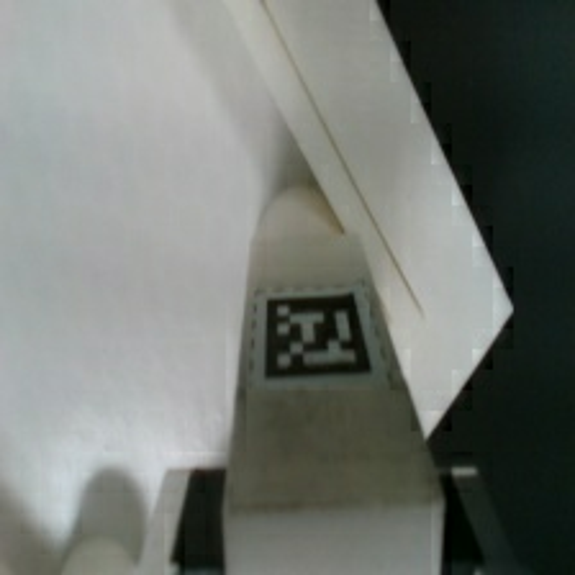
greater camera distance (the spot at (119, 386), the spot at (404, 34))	The spot at (119, 386)
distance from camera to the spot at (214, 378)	0.154 m
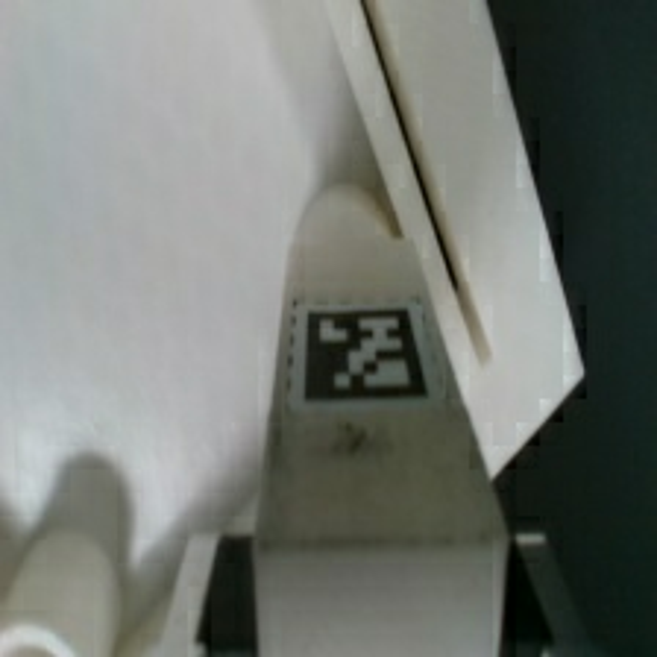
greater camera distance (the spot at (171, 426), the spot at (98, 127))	The spot at (171, 426)
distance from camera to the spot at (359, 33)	0.105 m
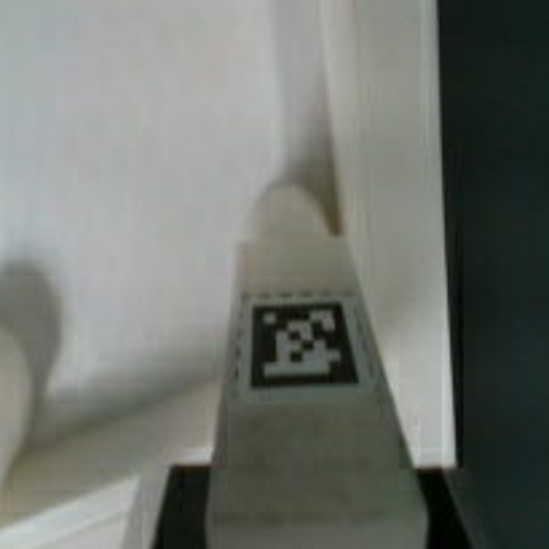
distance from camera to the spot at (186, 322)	0.157 m
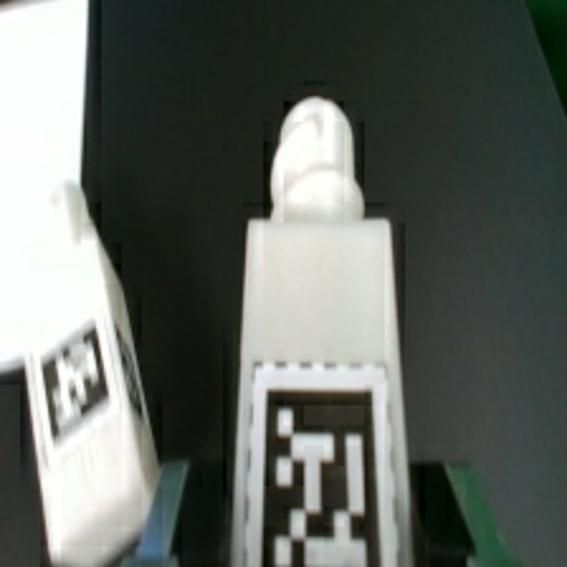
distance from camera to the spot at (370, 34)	0.215 m
